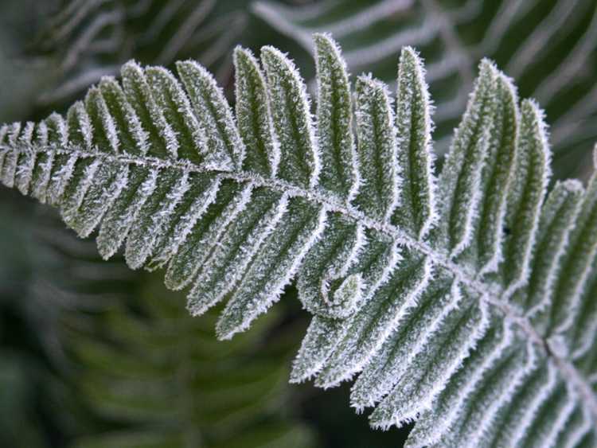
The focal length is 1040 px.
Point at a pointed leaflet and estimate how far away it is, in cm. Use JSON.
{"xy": [497, 178], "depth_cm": 18.2}
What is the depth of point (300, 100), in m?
0.172
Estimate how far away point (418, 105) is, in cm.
17.5
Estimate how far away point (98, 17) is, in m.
0.240
